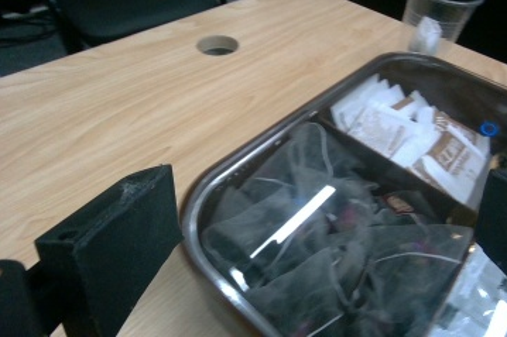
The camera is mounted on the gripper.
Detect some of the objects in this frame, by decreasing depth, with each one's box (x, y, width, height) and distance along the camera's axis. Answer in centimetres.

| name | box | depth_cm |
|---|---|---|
| white sugar packet | [391, 90, 38, 30] | 26.8 |
| white sugar packet | [347, 106, 72, 52] | 23.8 |
| white sugar packet | [410, 125, 77, 84] | 22.1 |
| mesh tea bag | [246, 248, 97, 88] | 13.6 |

